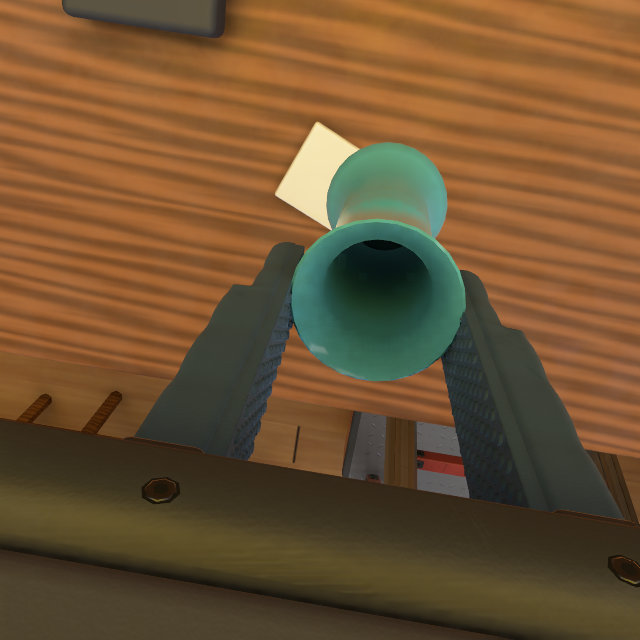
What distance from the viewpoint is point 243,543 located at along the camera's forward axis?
0.217 feet

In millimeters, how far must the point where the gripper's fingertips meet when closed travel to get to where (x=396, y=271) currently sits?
43

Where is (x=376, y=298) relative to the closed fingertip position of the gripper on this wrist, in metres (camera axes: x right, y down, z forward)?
(0.003, 0.003, 0.014)

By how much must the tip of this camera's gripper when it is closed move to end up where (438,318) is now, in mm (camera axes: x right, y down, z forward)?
(18, 11, -32)

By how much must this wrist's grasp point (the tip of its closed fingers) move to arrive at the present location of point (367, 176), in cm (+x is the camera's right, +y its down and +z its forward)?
(0.3, -5.4, 5.4)

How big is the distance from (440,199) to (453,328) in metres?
0.124

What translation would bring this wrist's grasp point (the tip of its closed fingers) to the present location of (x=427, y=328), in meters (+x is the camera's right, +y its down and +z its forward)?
(0.015, 0.014, -0.029)

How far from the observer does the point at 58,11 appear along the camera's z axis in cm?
50.6

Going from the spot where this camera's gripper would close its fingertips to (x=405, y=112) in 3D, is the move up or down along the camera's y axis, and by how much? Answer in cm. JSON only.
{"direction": "up", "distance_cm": 17.5}

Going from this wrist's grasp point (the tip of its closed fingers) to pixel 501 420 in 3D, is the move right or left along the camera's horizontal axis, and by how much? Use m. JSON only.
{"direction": "right", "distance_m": 0.019}

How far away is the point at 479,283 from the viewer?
0.190 meters

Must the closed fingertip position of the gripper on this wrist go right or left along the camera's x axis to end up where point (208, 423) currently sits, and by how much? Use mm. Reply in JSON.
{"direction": "left", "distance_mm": 38}

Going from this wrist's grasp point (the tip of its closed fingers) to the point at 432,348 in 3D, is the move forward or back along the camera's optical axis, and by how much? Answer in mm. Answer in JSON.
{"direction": "back", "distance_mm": 32}

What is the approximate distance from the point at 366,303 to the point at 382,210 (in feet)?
0.120

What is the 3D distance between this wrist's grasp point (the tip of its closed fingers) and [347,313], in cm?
1.5

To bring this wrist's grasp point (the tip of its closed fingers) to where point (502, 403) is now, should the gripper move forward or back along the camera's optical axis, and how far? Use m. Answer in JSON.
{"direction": "back", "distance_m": 0.083}

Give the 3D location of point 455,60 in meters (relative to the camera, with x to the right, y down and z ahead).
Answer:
(0.117, -0.224, 0.494)

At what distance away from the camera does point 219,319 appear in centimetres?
14.1

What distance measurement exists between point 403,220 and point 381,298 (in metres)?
0.040

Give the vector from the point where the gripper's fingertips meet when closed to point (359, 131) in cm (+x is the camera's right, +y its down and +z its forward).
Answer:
(1.8, -16.1, 31.8)
